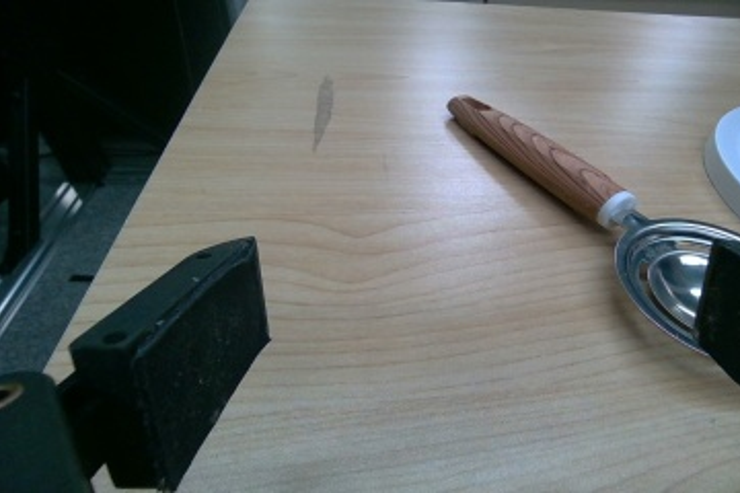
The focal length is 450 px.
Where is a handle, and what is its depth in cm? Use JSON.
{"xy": [553, 167], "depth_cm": 20.0}
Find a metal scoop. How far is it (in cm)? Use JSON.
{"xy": [662, 249], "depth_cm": 17.2}
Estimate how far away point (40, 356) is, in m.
0.77
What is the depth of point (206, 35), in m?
1.14
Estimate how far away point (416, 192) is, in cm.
20.4
